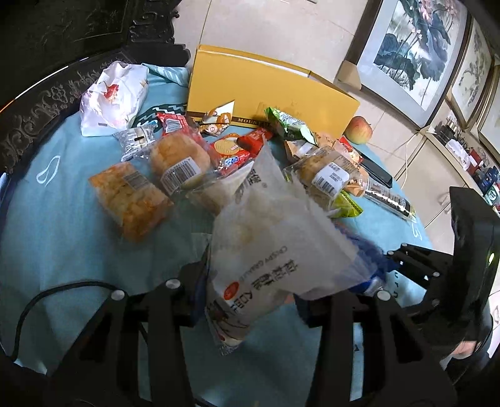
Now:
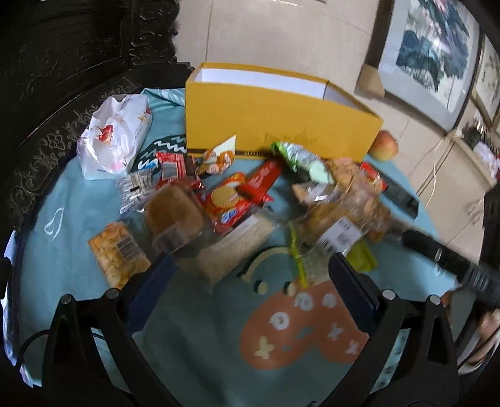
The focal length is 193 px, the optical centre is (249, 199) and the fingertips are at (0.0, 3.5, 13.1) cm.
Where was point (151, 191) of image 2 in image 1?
[155, 141]
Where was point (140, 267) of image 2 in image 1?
[150, 195]
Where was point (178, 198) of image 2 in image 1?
[187, 141]
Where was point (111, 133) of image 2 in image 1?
[116, 92]
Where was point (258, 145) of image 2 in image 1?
[252, 112]
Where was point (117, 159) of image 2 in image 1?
[119, 116]
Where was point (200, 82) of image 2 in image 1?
[208, 52]
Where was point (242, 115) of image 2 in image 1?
[240, 84]
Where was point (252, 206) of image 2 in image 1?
[251, 156]
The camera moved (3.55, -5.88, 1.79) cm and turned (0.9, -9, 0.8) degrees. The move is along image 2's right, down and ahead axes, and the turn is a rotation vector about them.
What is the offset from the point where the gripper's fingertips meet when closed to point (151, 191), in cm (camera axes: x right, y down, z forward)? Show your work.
Match in image 1: (155, 141)
Lens distortion: too large to triangulate
Estimated depth ≈ 21.6 cm
Right of the camera ≈ -12.1 cm
Down from the camera ≈ -0.9 cm
From the fingertips = (right, down, depth) − fingertips = (-12.1, -0.9, 21.6) − (0.0, 3.5, 13.1) = (-12.1, -4.4, 8.5) cm
Between the fingers? no
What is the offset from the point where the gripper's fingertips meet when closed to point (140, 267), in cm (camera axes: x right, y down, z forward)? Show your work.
Match in image 1: (150, 195)
Lens distortion: too large to triangulate
Estimated depth ≈ 14.0 cm
Right of the camera ≈ -9.4 cm
Down from the camera ≈ 5.9 cm
From the fingertips = (right, down, depth) − fingertips = (-9.4, 5.9, 14.0) − (0.0, 3.5, 13.1) = (-9.4, 2.4, 0.9) cm
Between the fingers? no
